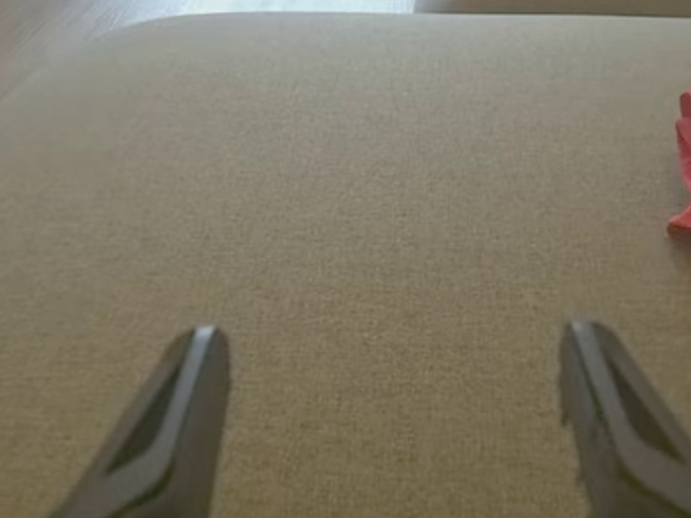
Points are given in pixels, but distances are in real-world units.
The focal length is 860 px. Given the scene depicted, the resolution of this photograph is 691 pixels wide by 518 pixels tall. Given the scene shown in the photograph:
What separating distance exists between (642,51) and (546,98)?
0.086 metres

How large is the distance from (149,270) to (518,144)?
16.5 centimetres

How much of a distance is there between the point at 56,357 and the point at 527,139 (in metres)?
0.211

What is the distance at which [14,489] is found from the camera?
0.247 meters

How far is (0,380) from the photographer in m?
0.280

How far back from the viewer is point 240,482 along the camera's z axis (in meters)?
0.244

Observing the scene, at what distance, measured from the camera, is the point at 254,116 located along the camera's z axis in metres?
0.411

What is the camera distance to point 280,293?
0.985 feet

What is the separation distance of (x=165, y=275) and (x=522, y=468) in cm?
14.5

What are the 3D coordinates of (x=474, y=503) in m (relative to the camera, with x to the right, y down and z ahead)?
(0.035, 0.066, 0.235)

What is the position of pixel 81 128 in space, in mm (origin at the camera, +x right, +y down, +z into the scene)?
(-128, -64, 419)

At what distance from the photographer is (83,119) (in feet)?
1.410

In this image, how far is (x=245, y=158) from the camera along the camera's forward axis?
14.80 inches

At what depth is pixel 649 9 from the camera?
686 mm

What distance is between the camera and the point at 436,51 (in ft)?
1.522

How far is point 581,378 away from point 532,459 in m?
0.155

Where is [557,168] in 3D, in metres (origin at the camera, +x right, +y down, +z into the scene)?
(0.088, -0.037, 0.350)

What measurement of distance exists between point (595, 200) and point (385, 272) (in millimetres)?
92
